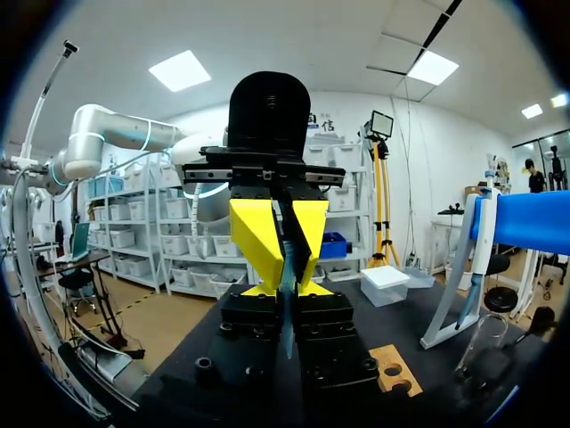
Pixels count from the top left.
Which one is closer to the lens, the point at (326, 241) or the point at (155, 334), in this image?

The point at (155, 334)

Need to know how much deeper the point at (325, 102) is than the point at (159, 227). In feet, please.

1.3 feet

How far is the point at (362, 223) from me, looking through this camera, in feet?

6.9 feet

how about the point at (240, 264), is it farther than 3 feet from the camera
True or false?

True

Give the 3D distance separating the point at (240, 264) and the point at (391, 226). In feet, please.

6.4 feet

